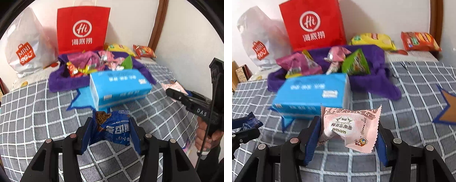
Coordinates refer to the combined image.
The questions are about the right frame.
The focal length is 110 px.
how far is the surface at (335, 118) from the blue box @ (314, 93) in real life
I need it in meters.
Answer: roughly 0.11 meters
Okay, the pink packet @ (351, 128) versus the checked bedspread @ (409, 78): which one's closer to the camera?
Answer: the pink packet
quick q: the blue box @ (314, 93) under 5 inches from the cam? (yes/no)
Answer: no
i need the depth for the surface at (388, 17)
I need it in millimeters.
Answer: roughly 422 millimeters
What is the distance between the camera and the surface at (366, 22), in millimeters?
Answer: roughly 454 millimeters
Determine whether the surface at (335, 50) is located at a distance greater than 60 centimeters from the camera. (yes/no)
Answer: no
